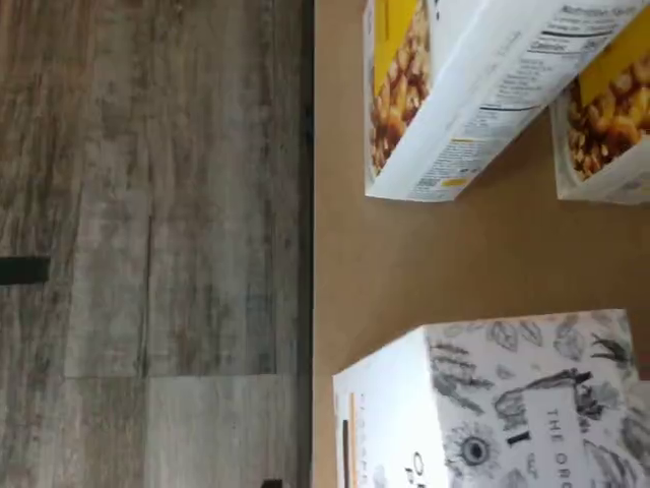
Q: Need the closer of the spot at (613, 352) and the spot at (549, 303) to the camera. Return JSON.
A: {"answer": "spot at (613, 352)"}
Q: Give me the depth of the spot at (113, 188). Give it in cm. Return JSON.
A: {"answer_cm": 43.3}
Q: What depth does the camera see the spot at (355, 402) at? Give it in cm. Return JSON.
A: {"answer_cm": 27.9}
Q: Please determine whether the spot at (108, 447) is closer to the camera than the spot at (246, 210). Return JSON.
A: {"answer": true}
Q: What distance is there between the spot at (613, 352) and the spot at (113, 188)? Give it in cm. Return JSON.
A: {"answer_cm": 35.5}
